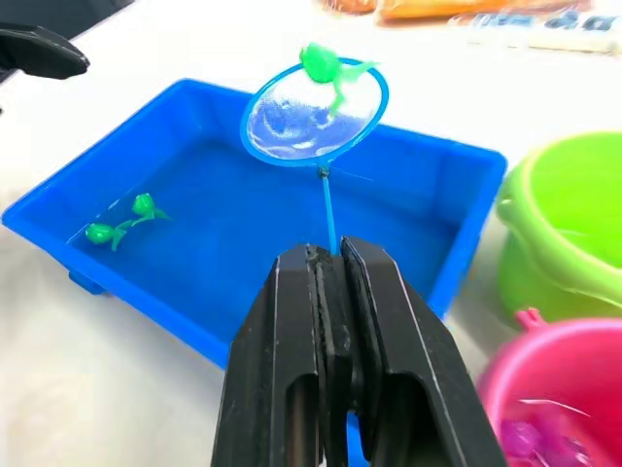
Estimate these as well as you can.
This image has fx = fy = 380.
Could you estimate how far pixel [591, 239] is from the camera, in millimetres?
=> 239 millimetres.
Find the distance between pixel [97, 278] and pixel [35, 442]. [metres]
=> 0.120 metres.
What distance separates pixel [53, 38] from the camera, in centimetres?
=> 24.0 centimetres.
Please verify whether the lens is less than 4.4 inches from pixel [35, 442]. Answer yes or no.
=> No.
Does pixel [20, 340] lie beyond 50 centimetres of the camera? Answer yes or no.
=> No.
